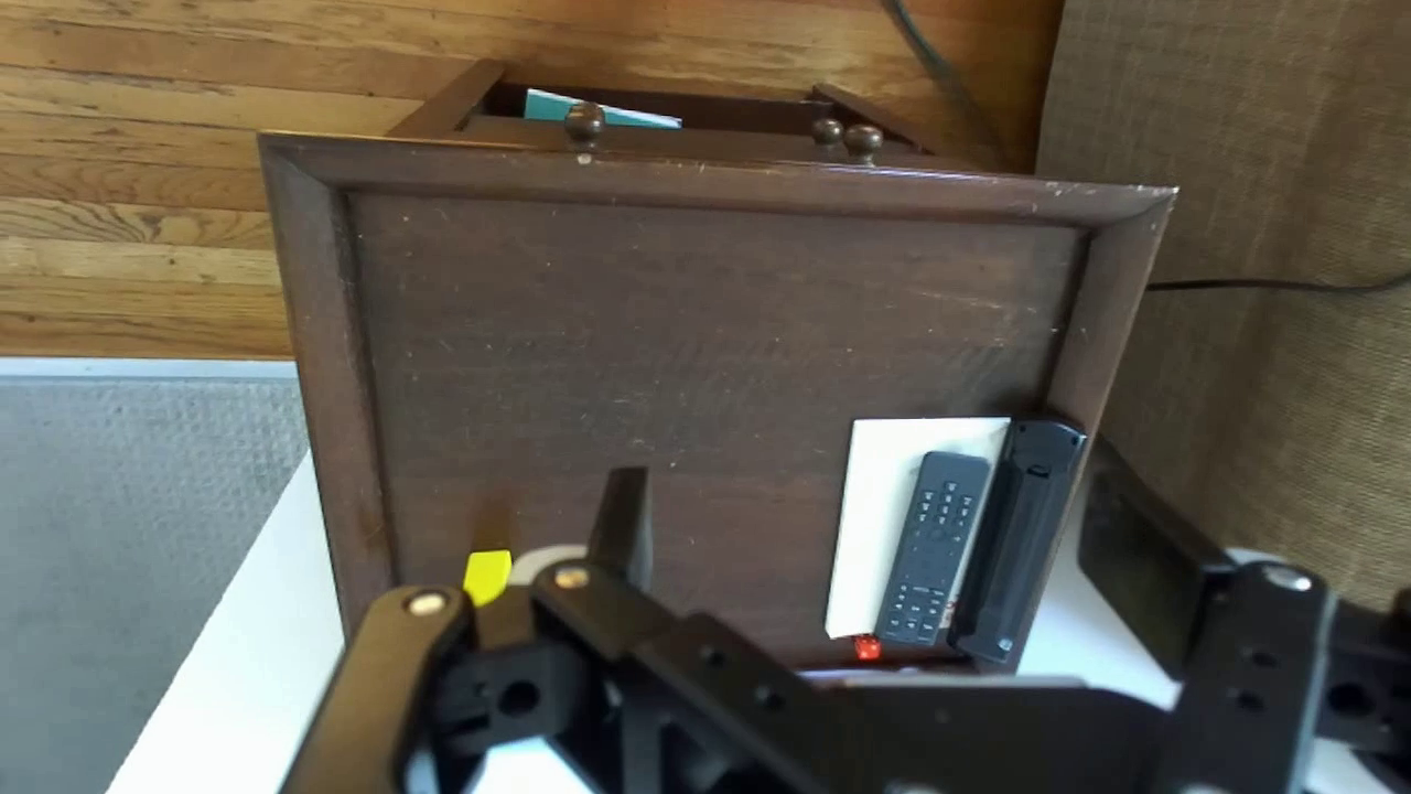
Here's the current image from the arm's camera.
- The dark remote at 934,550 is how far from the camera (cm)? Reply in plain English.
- The dark remote at 934,550 has a depth from the camera of 55.5 centimeters.
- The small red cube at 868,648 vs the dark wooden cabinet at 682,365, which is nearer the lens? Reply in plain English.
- Comparing the small red cube at 868,648 and the dark wooden cabinet at 682,365, the smaller distance from the camera belongs to the dark wooden cabinet.
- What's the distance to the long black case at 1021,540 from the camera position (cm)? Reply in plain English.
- Relative to the camera, the long black case at 1021,540 sits at a depth of 53.8 centimeters.
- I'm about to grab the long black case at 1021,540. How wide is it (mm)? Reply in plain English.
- In reality, the long black case at 1021,540 is 49 millimeters wide.
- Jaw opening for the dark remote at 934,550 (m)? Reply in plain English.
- The dark remote at 934,550 has a width of 0.049 meters.
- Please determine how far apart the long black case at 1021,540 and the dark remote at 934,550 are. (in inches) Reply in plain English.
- From the long black case at 1021,540 to the dark remote at 934,550 it is 2.2 inches.
